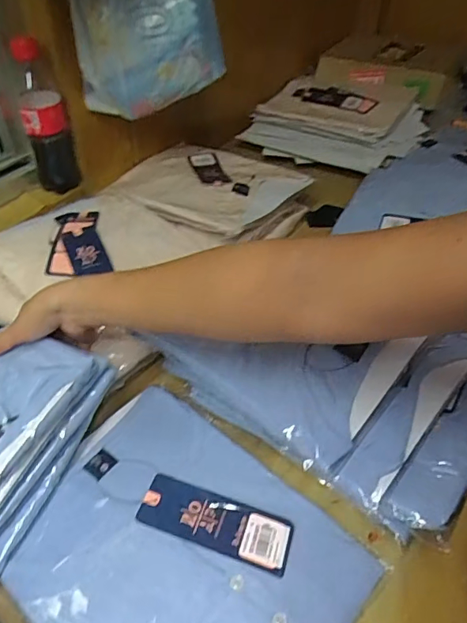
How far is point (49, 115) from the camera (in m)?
0.584
